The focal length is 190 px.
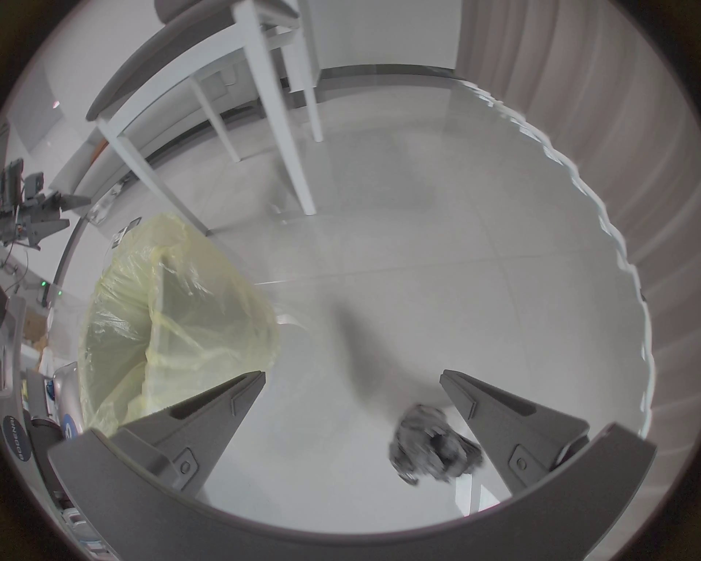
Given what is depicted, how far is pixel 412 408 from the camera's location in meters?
0.289

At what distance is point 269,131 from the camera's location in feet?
2.048
